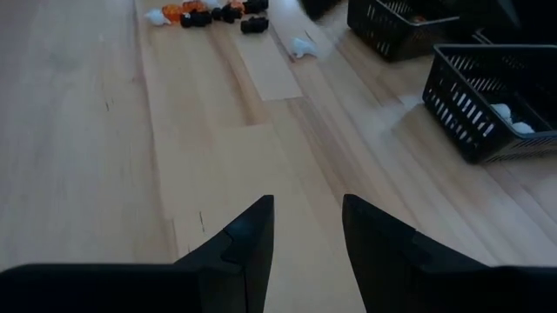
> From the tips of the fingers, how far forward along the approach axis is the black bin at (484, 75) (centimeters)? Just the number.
21.0
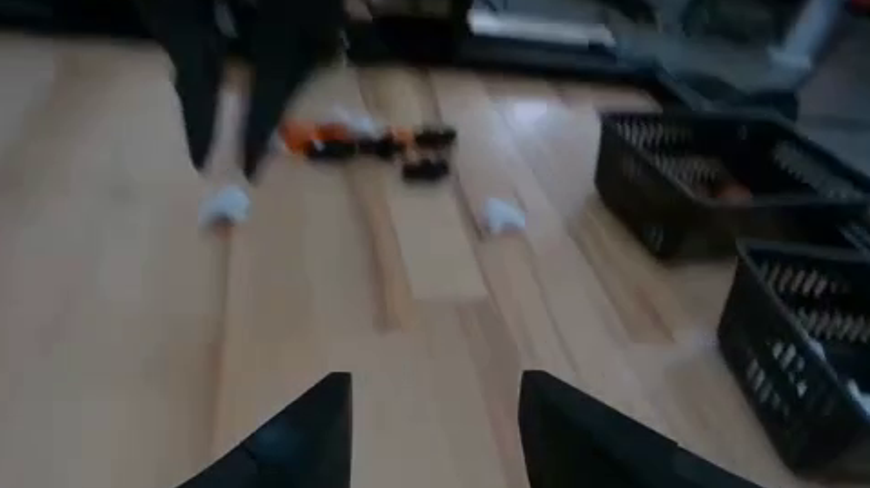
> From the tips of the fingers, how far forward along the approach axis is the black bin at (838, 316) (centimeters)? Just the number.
19.4
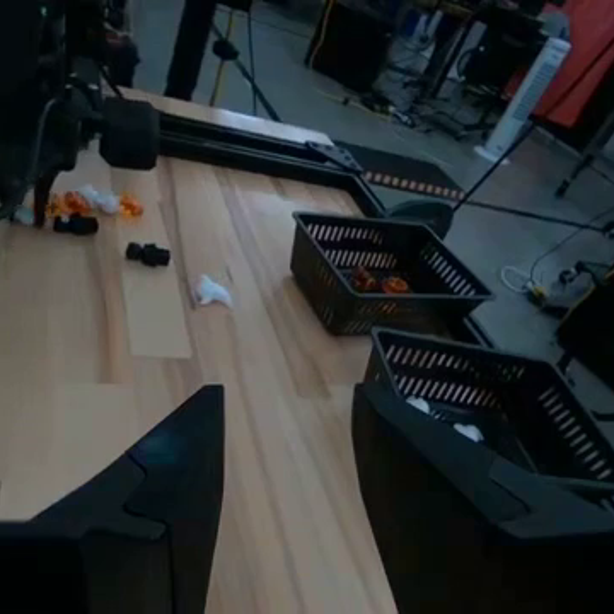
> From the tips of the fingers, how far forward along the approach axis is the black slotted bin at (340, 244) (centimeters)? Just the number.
40.0
